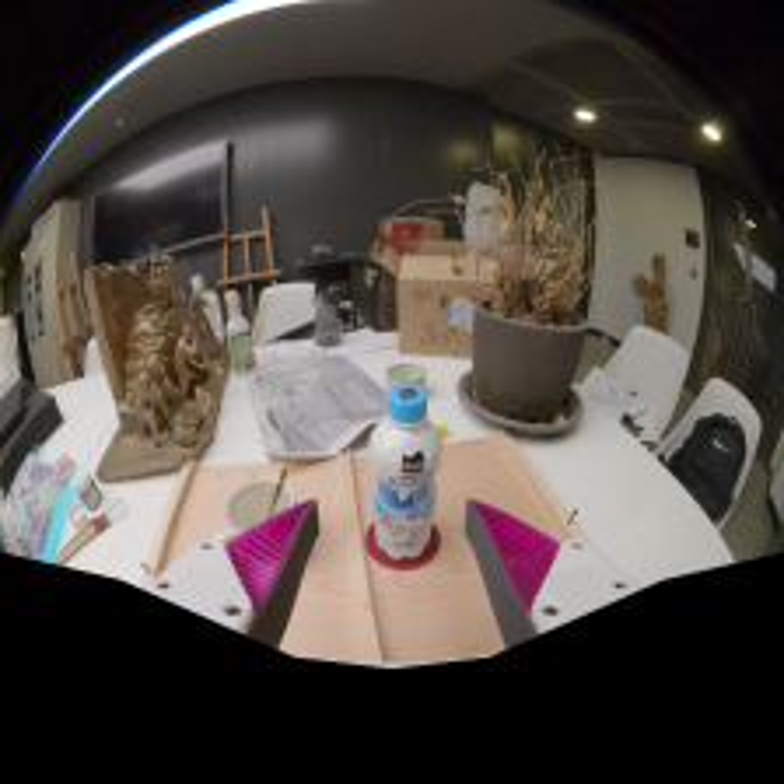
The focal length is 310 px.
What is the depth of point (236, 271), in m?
2.041
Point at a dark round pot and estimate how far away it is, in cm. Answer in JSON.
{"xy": [519, 372], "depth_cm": 49.0}
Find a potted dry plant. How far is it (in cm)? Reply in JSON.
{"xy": [530, 337], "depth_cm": 45.5}
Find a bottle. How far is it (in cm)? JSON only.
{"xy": [407, 449], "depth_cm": 23.5}
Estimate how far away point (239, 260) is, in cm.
201.3
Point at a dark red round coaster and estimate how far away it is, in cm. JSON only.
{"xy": [435, 544], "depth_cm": 33.5}
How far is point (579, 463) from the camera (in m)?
0.450
